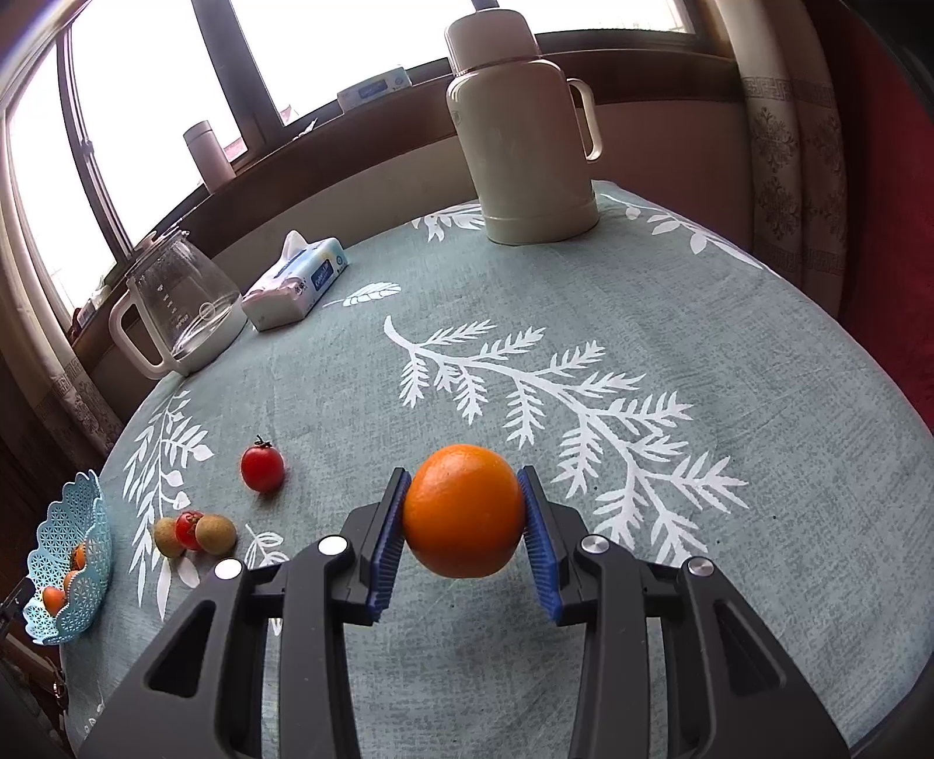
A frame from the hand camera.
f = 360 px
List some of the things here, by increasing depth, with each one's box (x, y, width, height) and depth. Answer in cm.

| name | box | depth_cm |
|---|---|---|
| brown kiwi fruit | [195, 514, 42, 41] | 16.0 |
| red tomato | [175, 511, 28, 40] | 16.6 |
| red tomato | [240, 436, 45, 57] | 18.7 |
| beige thermos jug | [445, 8, 157, 237] | 24.0 |
| tissue pack | [243, 231, 105, 100] | 35.1 |
| glass kettle | [109, 228, 137, 151] | 40.1 |

